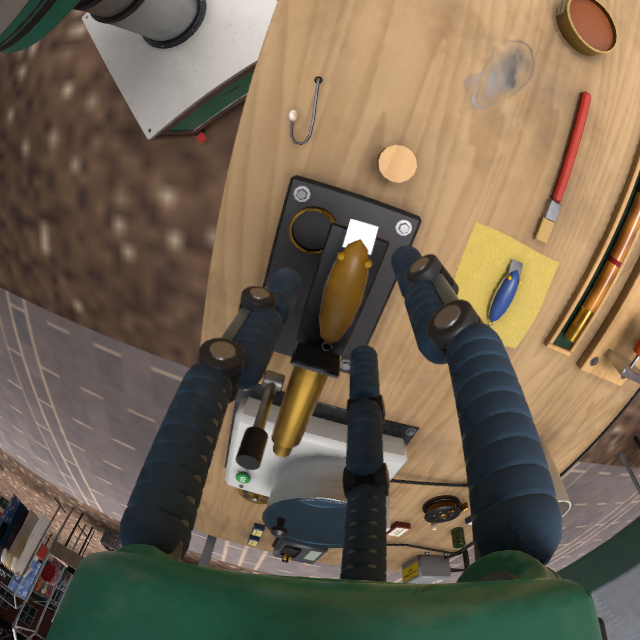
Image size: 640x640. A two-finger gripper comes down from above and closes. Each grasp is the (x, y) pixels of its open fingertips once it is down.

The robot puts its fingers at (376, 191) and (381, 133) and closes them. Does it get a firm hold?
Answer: No

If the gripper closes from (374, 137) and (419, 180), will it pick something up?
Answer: Yes

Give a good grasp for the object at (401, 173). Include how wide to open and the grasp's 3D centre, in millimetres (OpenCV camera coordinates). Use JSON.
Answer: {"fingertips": [[349, 150], [436, 165]], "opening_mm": 79, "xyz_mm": [66, -145, 269]}

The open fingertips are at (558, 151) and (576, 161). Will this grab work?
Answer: Yes

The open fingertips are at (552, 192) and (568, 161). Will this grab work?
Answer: No

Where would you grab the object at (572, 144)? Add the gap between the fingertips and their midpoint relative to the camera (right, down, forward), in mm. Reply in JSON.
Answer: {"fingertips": [[553, 158], [575, 171]], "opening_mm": 33, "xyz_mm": [249, -158, 249]}

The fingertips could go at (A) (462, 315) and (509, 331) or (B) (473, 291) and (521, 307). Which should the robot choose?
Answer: B

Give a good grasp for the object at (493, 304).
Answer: [[488, 283], [516, 296]]

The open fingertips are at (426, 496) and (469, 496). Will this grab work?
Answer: No

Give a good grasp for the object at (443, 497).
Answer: [[418, 514], [464, 505]]

